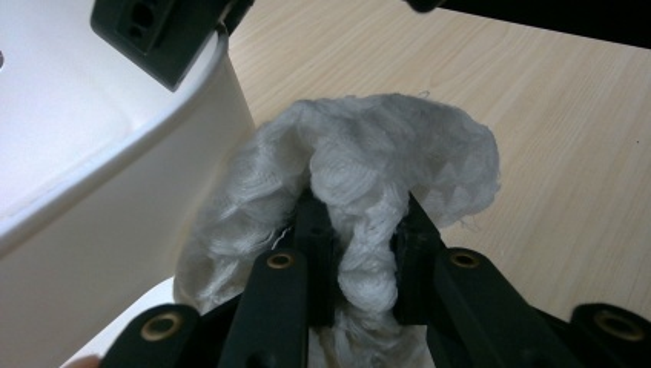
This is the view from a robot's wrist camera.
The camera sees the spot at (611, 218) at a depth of 0.191 m.
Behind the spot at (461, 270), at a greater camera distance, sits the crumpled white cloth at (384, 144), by 0.021 m.
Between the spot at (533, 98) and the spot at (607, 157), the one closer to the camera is the spot at (607, 157).
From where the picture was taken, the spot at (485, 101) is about 0.263 m away.
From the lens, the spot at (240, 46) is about 0.372 m away.
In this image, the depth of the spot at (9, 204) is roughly 0.248 m.
